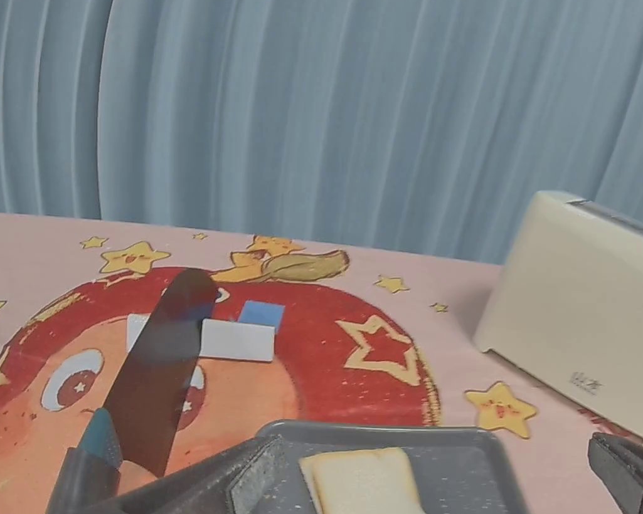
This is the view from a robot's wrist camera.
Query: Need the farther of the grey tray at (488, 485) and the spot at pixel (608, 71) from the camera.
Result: spot at pixel (608, 71)
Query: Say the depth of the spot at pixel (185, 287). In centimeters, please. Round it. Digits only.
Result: 23
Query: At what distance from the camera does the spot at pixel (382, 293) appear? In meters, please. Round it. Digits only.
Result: 0.37
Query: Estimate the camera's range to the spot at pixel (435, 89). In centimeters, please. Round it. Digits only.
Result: 82
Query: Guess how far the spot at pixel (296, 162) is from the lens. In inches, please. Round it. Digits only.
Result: 36
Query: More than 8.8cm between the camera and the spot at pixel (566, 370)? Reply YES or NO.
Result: YES
